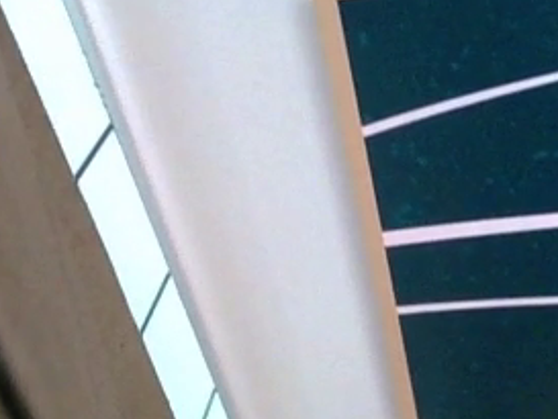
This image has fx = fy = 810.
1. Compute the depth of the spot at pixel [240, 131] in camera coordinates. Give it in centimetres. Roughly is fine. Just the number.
44
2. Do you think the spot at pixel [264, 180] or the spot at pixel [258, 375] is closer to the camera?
spot at pixel [264, 180]
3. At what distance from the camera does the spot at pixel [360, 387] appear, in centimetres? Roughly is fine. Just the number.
55
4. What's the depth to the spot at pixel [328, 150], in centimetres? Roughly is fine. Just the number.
43
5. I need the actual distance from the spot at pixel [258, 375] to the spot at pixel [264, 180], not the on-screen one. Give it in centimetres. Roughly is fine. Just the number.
17
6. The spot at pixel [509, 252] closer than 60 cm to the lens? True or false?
True.
